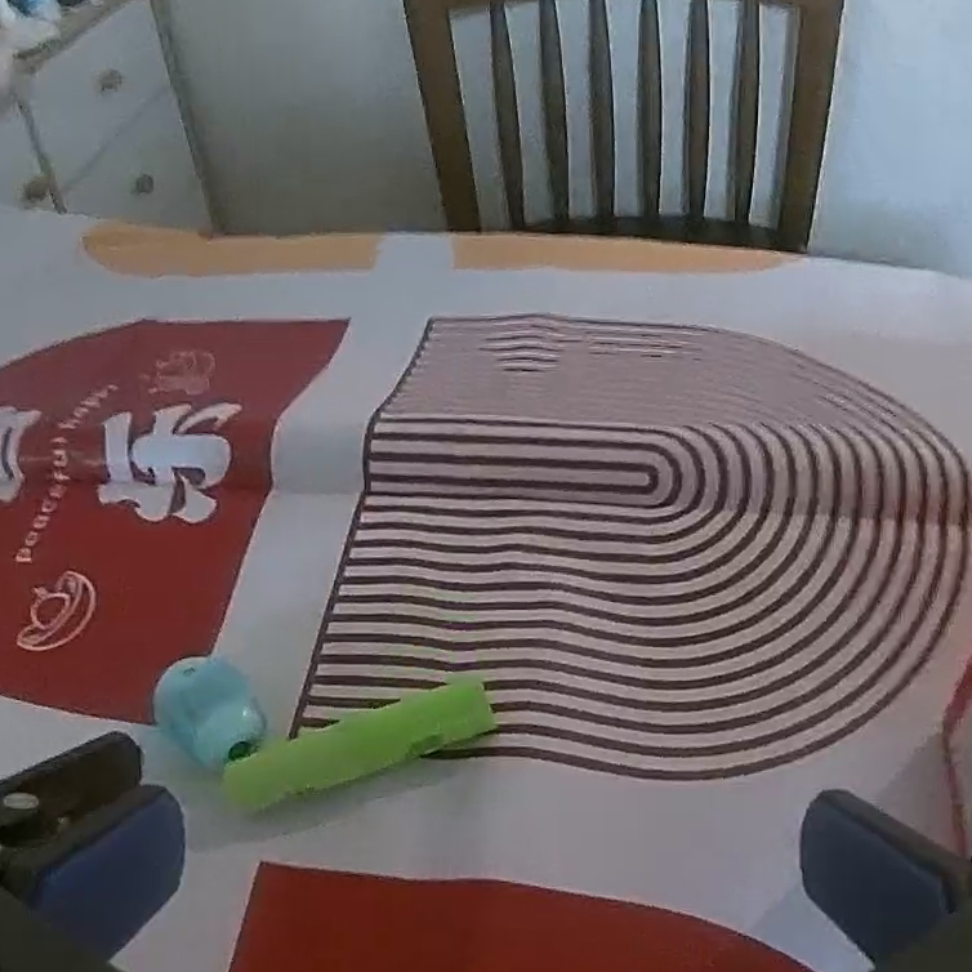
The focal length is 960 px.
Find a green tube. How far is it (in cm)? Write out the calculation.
Position in the image: (334, 754)
Opposite edges: (226, 791), (489, 700)
Span in the image = √((489 - 226)² + (791 - 700)²) = 278 px
True span ≈ 8.2 cm
Distance from the camera = focal length · true span / span in the image = 960 · 8.2 / 278 = 28.3 cm
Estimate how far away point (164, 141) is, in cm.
102.7
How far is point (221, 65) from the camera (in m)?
1.022
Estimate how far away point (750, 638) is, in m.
0.300
